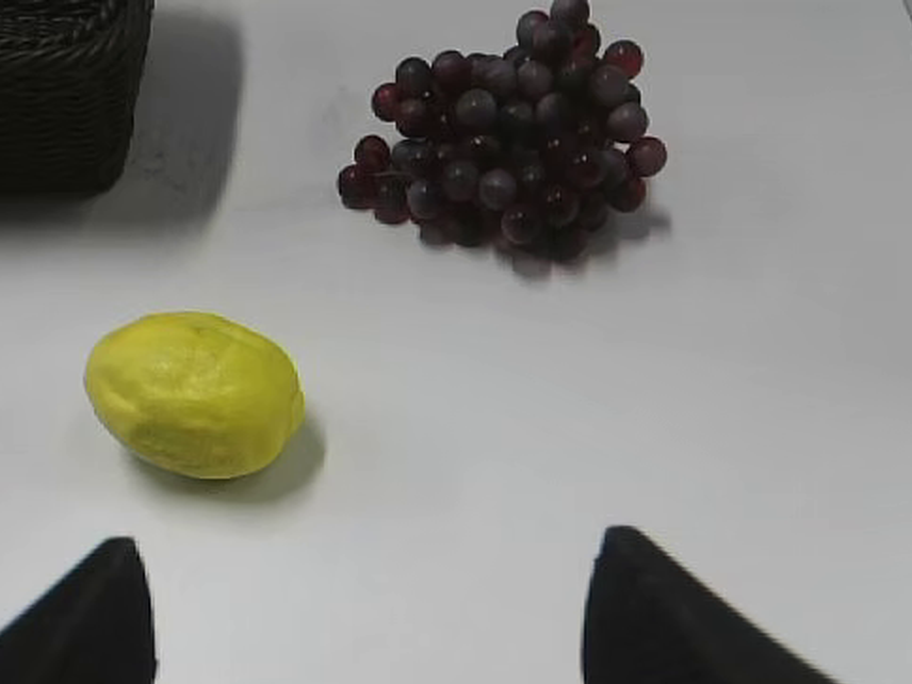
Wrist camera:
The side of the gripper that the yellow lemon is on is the left.
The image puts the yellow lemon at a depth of 364 mm.
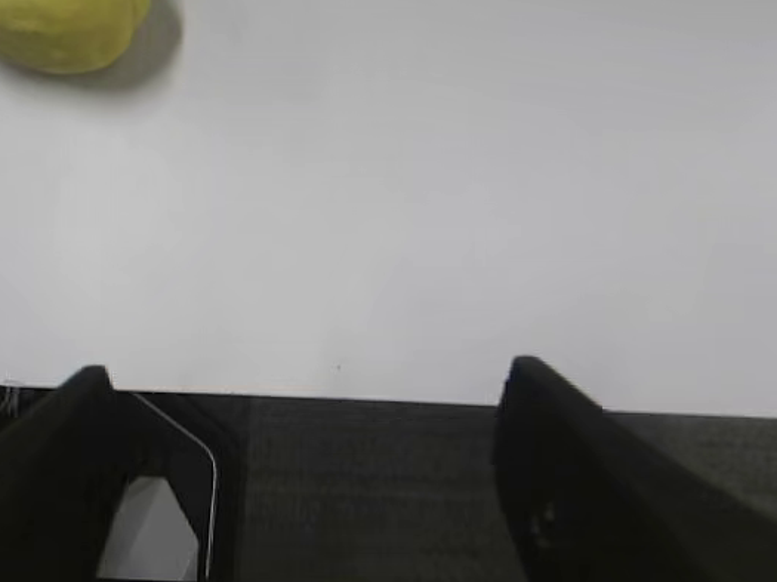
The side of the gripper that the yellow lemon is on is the left.
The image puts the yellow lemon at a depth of 253 mm.
